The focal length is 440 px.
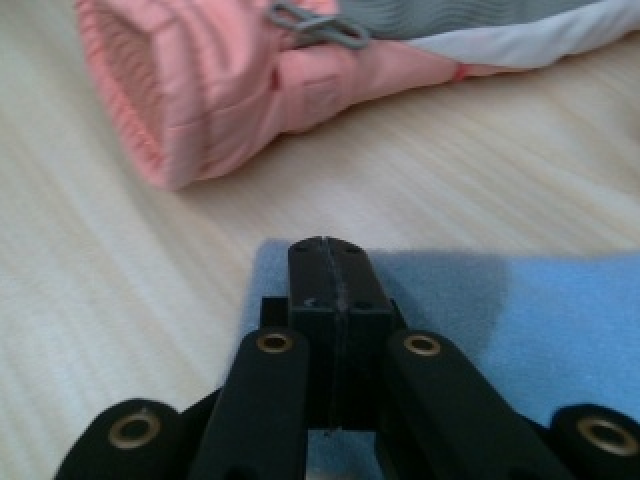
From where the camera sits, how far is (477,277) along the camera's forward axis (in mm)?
127

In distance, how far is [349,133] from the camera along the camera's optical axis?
0.146 m

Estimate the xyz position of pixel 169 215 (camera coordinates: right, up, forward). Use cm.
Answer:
(-4.8, 0.8, 13.4)

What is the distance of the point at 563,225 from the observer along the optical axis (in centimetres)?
13.3

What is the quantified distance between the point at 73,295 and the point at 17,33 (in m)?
0.122

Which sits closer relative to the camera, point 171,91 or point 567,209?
point 171,91

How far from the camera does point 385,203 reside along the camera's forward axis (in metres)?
0.136

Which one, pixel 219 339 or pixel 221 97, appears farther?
pixel 219 339

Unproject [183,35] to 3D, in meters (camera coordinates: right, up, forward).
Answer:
(-0.030, 0.045, 0.092)

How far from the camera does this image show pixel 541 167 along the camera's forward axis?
0.141 metres

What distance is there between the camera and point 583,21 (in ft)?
0.450

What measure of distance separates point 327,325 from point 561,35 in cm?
12.1

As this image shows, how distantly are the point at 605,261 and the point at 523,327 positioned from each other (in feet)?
0.104

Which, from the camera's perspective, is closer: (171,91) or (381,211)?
(171,91)

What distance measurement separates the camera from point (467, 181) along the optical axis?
0.455 feet

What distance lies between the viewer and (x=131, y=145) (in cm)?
12.7

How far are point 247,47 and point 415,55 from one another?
2.07 inches

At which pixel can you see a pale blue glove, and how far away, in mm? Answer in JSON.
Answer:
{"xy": [577, 331], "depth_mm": 121}
